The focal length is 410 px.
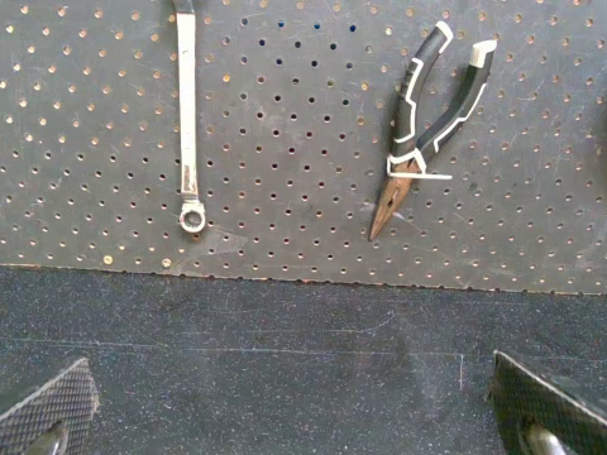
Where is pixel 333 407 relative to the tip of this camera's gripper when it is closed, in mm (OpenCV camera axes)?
(24, 81, 169)

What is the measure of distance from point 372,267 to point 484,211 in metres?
0.11

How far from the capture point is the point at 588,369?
314 mm

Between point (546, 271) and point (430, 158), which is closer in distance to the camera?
point (430, 158)

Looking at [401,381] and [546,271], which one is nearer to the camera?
[401,381]

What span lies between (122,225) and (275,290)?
0.14 m

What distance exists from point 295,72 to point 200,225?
5.69 inches

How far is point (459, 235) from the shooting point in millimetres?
364

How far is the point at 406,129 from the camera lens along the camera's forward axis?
311 millimetres

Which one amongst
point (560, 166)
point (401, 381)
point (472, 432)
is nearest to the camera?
point (472, 432)

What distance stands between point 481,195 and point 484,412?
0.17m

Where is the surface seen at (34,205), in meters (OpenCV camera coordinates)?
(-0.227, -0.019, 0.332)

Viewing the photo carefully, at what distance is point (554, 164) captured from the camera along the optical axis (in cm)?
34.2

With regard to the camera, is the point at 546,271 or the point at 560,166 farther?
the point at 546,271

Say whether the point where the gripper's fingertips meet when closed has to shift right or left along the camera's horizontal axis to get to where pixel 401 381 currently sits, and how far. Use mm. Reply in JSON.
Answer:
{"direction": "right", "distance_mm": 73}

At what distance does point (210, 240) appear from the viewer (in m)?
0.35

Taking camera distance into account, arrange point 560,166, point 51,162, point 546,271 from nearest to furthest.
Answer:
1. point 51,162
2. point 560,166
3. point 546,271

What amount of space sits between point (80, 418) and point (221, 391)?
0.19 m

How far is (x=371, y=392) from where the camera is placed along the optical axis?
0.28 metres

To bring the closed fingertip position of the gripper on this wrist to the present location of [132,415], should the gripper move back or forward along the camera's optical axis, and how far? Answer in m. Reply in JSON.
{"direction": "forward", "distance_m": 0.148}

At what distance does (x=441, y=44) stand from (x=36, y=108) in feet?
1.00

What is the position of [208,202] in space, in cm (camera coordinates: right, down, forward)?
(-8.0, -2.1, 33.9)

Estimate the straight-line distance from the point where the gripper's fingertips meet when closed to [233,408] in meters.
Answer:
0.18

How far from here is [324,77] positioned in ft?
1.01

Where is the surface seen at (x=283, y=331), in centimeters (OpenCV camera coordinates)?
(-1.6, 8.1, 31.8)

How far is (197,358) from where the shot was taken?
0.942 feet

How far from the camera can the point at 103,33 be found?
0.29 m
